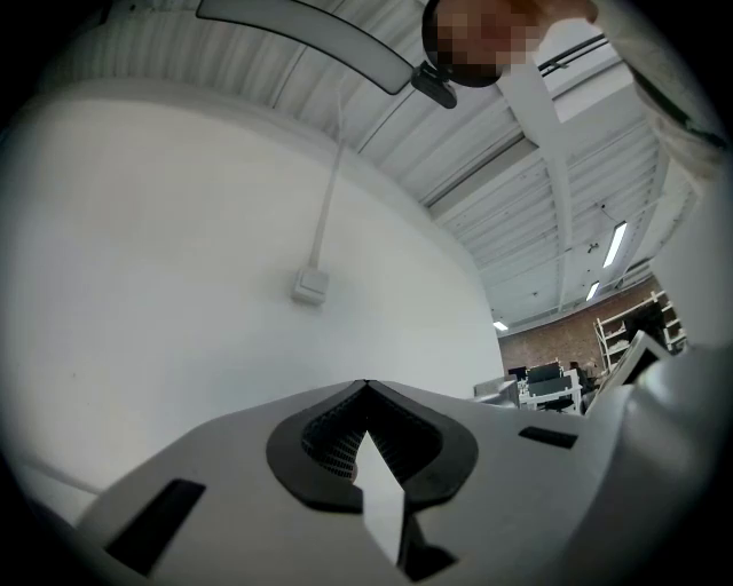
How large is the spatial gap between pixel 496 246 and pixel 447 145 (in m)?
1.438

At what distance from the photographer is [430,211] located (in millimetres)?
1499

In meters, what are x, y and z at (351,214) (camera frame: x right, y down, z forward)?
(-0.072, -0.353, 0.724)

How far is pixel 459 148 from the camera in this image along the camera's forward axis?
98.5cm

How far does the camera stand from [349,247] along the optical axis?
636mm

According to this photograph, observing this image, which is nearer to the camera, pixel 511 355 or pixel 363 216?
pixel 363 216

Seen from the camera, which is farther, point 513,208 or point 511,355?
point 511,355

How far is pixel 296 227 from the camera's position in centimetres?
51.9

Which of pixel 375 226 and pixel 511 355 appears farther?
pixel 511 355

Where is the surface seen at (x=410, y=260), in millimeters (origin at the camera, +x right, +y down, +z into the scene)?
(230, -180, 894)

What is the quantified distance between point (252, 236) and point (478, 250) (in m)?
2.347

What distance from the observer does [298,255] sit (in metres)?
0.488

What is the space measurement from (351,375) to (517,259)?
2.756 m

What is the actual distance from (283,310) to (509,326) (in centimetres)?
586.0

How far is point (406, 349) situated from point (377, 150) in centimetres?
137.6

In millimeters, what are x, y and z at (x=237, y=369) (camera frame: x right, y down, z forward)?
(-266, 155, 290)

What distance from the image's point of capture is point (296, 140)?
2.330 feet

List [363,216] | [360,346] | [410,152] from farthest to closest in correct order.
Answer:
[410,152] > [363,216] > [360,346]

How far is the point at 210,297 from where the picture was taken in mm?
303

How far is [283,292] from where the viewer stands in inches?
16.53

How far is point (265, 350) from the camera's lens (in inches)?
13.43

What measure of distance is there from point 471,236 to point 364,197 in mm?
1526

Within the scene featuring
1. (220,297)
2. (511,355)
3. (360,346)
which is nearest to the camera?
(220,297)
